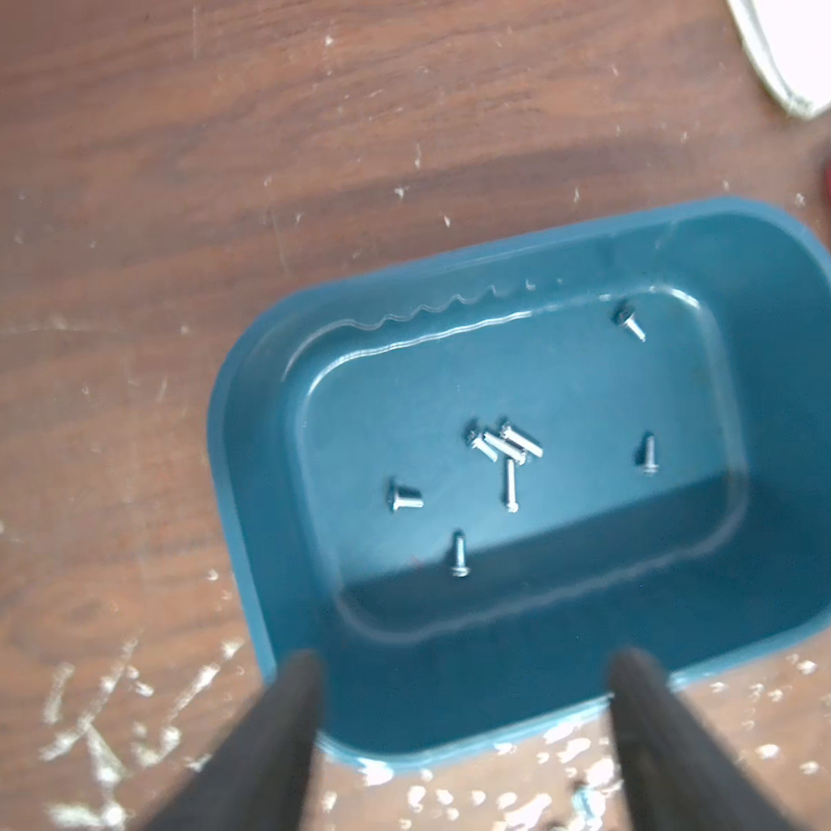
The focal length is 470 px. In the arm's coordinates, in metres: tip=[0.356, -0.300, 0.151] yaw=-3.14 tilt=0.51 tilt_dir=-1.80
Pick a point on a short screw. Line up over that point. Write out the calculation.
Short screw: pixel (460, 541)
Spot straight below the gripper: (423, 527)
Gap right in the picture: about 0.018 m
Gap up in the picture: about -0.007 m
Picture right, in the arm's axes = (cos(yaw), sin(yaw)) = (cos(-3.14), sin(-3.14)) = (-1.000, -0.002)
Picture up, in the arm's axes = (-sin(yaw), cos(yaw)) = (0.002, -1.000)
Move = gap right * picture right + gap up * picture up = 0.018 * (-1.000, -0.002) + (-0.007) * (0.002, -1.000) = (-0.018, 0.007) m
Goal = tip + move = (0.356, -0.300) + (-0.018, 0.007) = (0.338, -0.293) m
Distance to move = sqrt((-0.018)^2 + 0.007^2) = 0.019 m
Lined up before moving (within 0.02 m)? 0.019 < 0.02, so yes
